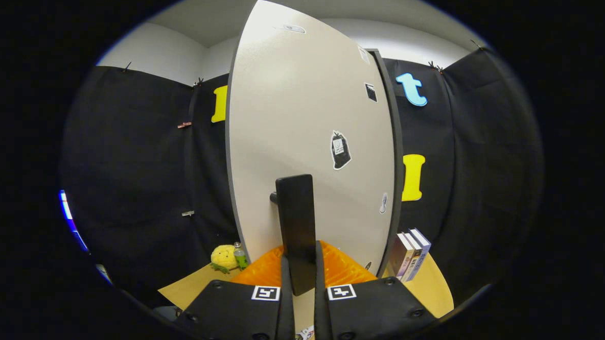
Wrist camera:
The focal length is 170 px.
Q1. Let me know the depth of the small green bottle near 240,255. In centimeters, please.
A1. 61 cm.

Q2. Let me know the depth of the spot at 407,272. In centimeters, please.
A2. 45 cm.

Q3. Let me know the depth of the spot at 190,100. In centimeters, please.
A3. 104 cm.

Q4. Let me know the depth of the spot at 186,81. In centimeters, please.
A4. 99 cm.

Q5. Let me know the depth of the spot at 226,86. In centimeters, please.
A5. 98 cm.

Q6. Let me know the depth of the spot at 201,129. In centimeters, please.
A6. 100 cm.

